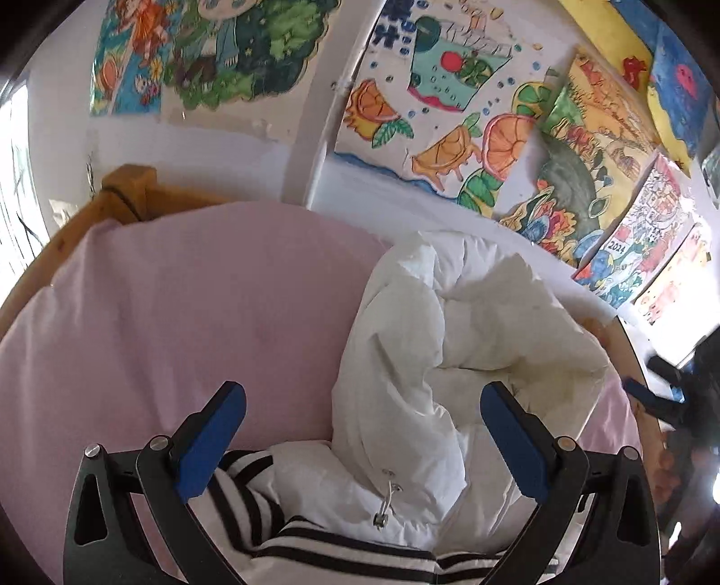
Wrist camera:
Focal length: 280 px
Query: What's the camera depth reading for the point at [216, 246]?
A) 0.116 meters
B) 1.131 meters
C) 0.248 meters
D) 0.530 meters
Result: C)
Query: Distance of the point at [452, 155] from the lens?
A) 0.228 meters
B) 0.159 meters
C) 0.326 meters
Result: C)
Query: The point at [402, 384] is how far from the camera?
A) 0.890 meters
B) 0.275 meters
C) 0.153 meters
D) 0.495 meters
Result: C)
